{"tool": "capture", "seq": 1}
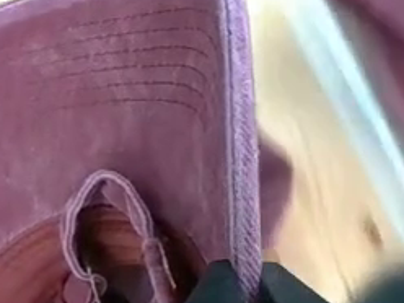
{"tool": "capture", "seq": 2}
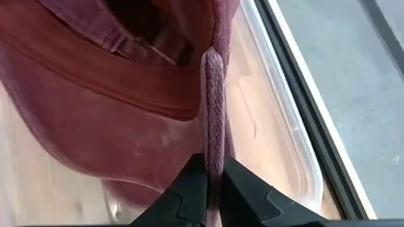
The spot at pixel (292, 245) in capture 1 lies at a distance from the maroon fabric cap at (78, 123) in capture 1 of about 19.9 cm.
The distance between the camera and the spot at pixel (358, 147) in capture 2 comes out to 130.4 cm.
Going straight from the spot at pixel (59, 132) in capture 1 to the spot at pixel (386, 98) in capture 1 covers 22.9 cm.
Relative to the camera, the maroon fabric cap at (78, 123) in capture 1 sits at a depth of 19.4 cm.
